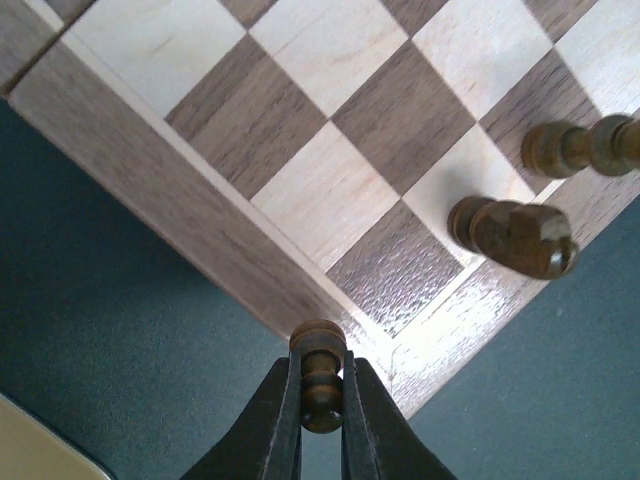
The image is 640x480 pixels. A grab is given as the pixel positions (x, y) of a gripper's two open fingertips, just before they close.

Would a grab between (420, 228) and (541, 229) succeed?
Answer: Yes

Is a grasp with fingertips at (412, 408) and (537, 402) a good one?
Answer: No

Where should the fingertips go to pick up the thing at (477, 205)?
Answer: [[448, 125], [512, 316]]

